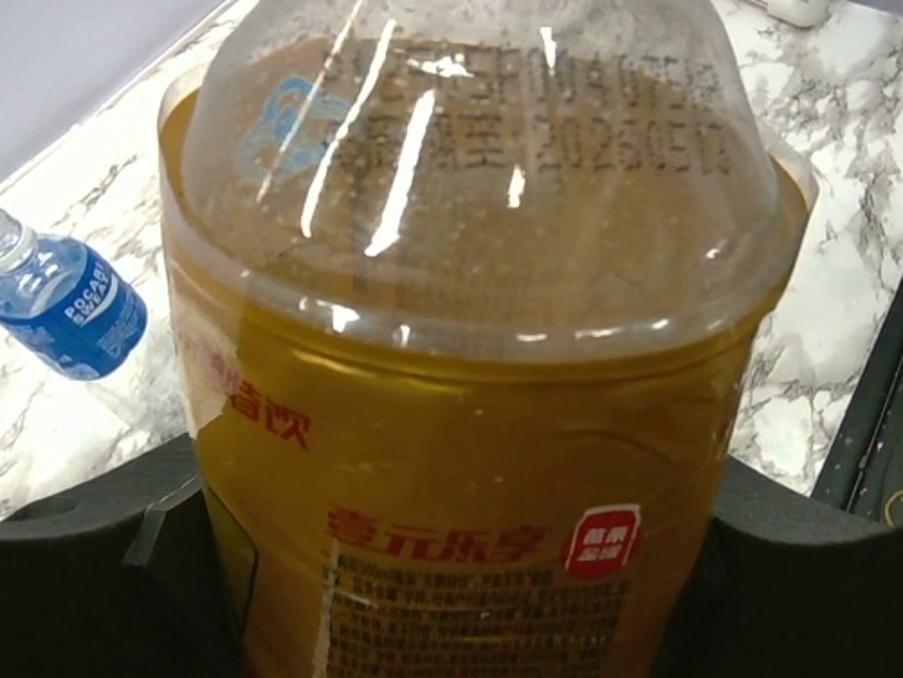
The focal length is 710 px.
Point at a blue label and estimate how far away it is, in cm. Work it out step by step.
Pixel: (87, 334)
Endpoints: (40, 355), (119, 276)
Size in the image = sqrt((119 - 40)^2 + (355 - 276)^2) = 112 px
Real size ≈ 6.0 cm
Depth = focal length * real size / size in the image = 710 * 6.0 / 112 = 38.0 cm
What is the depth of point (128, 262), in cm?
59.0
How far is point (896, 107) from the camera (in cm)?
63.1
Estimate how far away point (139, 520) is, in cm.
6.9
